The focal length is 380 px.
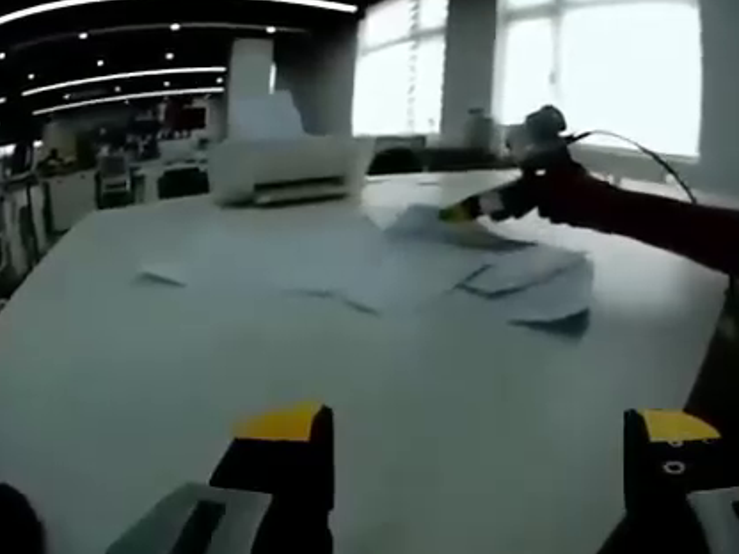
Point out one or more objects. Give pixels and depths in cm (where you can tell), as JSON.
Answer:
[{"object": "scattered papers", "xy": [492, 277], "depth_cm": 38.1}, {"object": "dark sleeve", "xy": [723, 238], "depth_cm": 25.6}, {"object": "white printer", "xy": [290, 167], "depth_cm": 88.7}, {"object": "big white table", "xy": [137, 400]}]

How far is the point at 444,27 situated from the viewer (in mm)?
3056

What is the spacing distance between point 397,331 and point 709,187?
2.401 meters

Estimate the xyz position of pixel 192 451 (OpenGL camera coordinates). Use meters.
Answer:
(-0.100, -0.092, -0.169)

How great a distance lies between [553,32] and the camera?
2150 millimetres

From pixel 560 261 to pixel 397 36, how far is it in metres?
4.244

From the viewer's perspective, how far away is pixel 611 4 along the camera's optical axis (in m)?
1.684

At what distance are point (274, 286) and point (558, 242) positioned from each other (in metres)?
0.405

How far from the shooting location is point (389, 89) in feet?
12.943

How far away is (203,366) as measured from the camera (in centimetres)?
24.4

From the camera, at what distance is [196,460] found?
0.536ft

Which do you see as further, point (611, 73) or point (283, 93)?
point (611, 73)

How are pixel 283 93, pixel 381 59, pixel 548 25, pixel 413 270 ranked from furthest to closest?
pixel 381 59, pixel 548 25, pixel 283 93, pixel 413 270

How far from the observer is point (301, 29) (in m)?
4.716

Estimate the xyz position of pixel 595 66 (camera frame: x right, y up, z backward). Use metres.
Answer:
(1.509, 1.481, -1.961)

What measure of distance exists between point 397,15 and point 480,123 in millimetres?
2351

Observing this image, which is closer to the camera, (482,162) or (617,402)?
(617,402)

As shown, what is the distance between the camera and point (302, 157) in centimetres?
88.4
